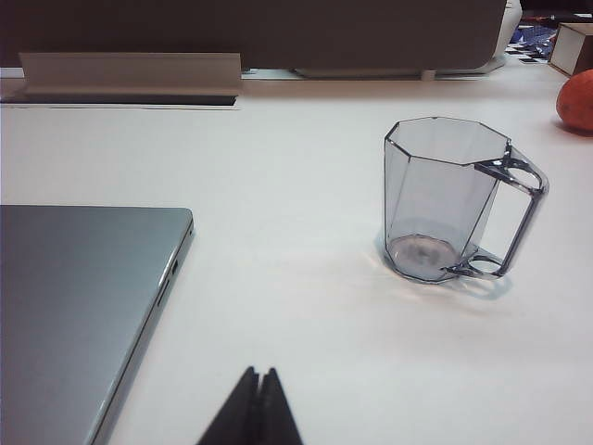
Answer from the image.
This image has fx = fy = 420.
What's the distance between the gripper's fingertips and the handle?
22.8 cm

